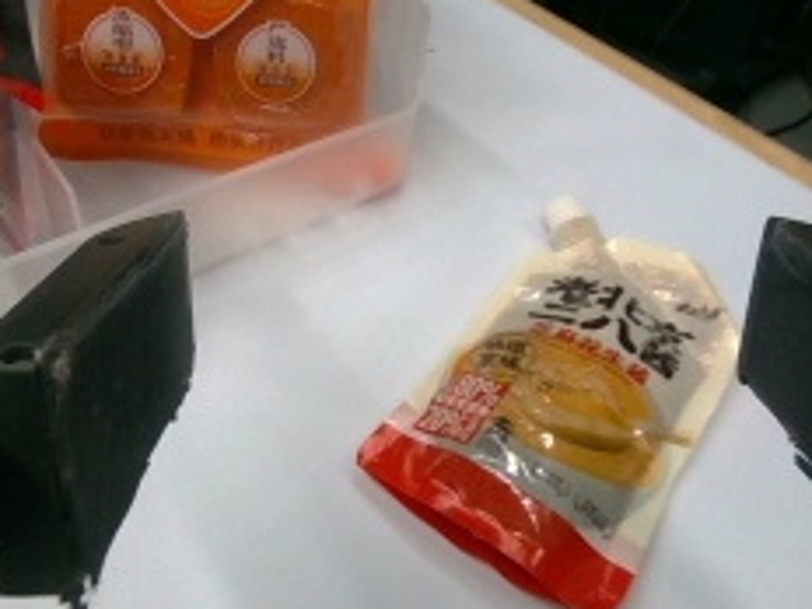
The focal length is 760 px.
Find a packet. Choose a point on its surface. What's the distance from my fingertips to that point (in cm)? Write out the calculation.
Where the fingertips would meet: pixel (450, 271), depth: about 11.2 cm
Packet: pixel (530, 449), depth: about 24.4 cm
Ahead = object depth - fingertip depth = 24.4 - 11.2 = 13.2 cm
Right of the fingertips: about 3.6 cm
Down from the fingertips: about 6.5 cm
Straight-line distance = sqrt(ahead^2 + right^2 + down^2) = sqrt(13.2^2 + 3.6^2 + 6.5^2) = 15.1 cm
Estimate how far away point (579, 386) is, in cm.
26.3
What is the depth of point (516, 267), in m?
0.333
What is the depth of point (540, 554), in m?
0.221
